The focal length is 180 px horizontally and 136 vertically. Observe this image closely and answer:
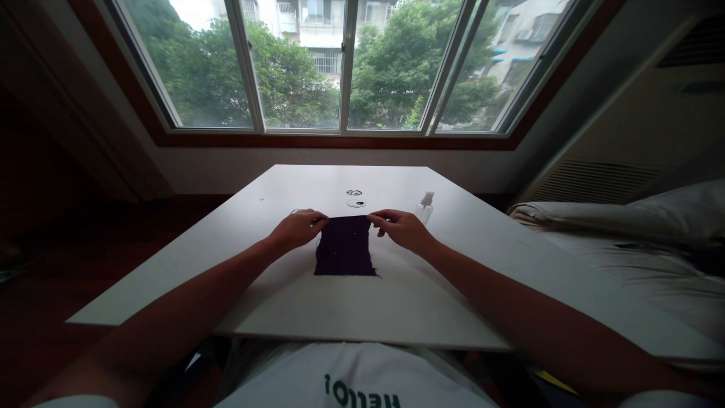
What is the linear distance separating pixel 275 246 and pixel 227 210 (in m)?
0.374

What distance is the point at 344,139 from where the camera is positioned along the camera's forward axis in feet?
5.229

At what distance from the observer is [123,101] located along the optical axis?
998 millimetres

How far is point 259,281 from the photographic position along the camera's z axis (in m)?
0.306

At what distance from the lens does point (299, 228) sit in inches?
12.80

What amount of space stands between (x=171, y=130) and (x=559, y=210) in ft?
9.591

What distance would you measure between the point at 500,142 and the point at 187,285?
250.4 centimetres

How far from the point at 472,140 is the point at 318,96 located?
7.357 meters

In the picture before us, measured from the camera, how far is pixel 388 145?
1.786 meters

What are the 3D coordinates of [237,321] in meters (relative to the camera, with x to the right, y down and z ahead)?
(-0.184, 0.232, 0.240)

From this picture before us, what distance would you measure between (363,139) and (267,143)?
0.903 m

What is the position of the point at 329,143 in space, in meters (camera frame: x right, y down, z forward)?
(-0.322, -0.762, 1.688)

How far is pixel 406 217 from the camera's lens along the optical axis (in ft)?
1.182

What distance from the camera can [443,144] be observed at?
187.2cm

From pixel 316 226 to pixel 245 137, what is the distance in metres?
1.667

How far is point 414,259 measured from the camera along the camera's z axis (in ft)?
1.342

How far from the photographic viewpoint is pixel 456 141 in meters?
1.852

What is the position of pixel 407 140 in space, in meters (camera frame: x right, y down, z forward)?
(0.381, -0.743, 1.682)
